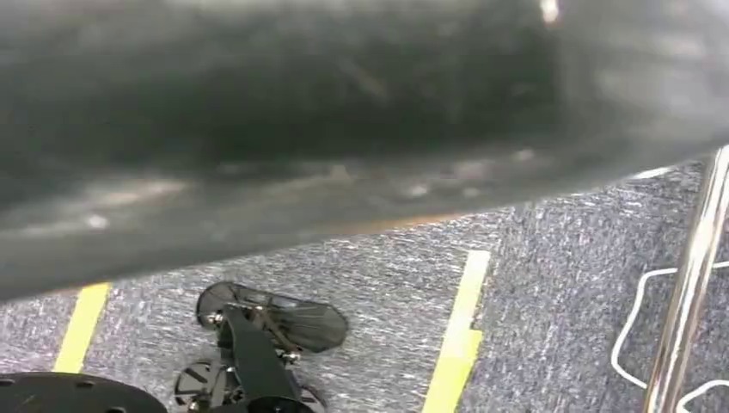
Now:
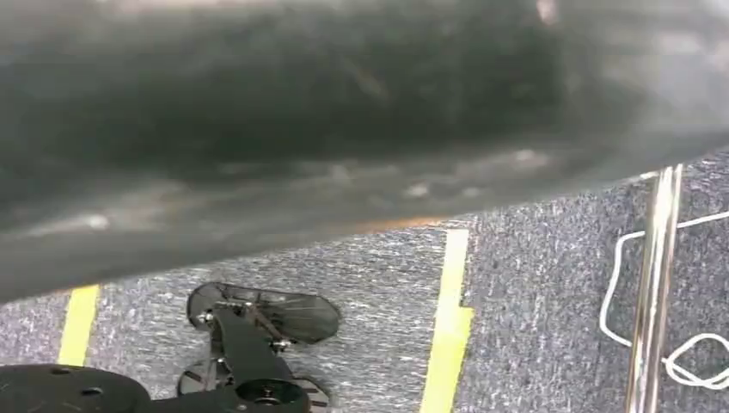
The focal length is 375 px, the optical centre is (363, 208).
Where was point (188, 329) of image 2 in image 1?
[194, 326]
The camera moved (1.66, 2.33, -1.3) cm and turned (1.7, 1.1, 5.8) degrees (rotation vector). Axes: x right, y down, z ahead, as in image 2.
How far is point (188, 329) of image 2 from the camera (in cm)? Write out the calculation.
In image 1: (194, 326)
Lens distortion: small
With the camera's turn undone = (194, 326) rotated by (-1.7, -1.1, -5.8) degrees = (197, 357)
Parallax in y = 357 - 329 = 28 px
Pixels from centre = 357 - 208 = 149 px
Depth = (focal length × move down - pixels from centre × move ahead) / parallax = (375 × 2.33 - 149 × (-1.3)) / 28 = (873.75 - (-193.7)) / 28 = 1067.45 / 28 = 38.1 cm
